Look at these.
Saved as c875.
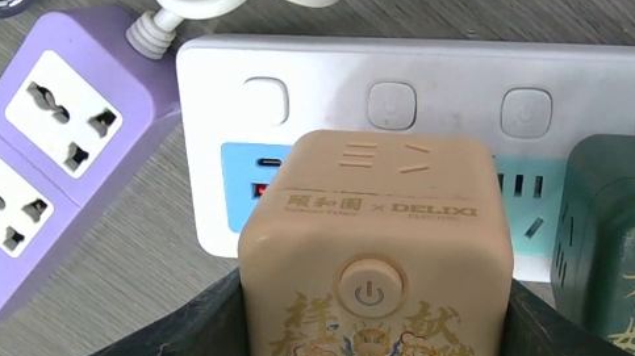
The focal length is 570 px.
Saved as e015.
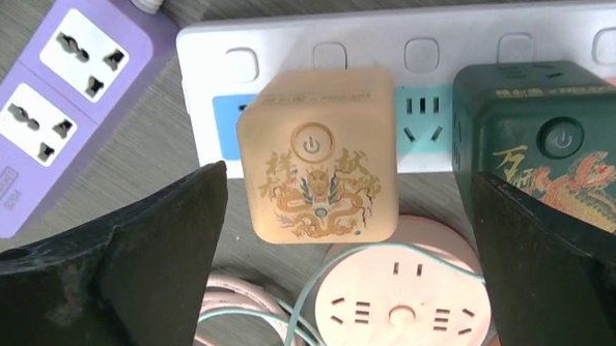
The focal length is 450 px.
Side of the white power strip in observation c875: right.
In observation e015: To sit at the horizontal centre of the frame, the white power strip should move left.
